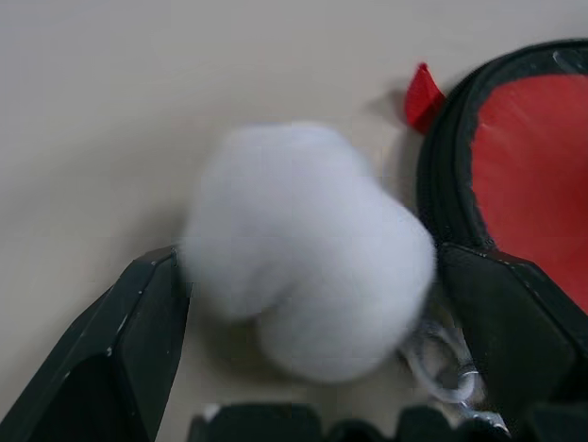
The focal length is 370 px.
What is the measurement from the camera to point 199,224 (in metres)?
0.08

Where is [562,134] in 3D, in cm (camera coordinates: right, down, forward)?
(10.5, -3.4, 14.4)

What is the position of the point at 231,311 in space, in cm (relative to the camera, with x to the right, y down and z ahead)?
(-1.4, 2.0, 8.4)

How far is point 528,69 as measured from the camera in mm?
158

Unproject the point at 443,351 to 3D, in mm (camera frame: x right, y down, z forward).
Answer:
(40, 35, 100)

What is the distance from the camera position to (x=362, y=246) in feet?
0.26

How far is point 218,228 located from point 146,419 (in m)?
0.04

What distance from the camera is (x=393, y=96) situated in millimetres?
162

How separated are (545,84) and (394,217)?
0.405 ft

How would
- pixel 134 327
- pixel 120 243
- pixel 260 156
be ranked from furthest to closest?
1. pixel 120 243
2. pixel 260 156
3. pixel 134 327

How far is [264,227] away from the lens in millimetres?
79

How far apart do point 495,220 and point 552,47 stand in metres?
0.10

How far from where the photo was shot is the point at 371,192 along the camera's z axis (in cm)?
8.6

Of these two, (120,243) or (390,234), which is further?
(120,243)

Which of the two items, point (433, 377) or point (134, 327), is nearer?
point (134, 327)

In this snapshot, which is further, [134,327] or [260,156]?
[260,156]

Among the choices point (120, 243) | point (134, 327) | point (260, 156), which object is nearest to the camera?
point (134, 327)

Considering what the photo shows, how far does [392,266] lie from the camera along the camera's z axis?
0.08m

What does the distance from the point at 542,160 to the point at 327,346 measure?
114 mm

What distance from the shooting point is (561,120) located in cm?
14.8

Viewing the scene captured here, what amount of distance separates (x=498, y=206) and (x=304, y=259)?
0.08 meters

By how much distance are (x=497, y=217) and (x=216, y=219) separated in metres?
0.09

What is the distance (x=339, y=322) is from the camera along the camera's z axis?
78 millimetres
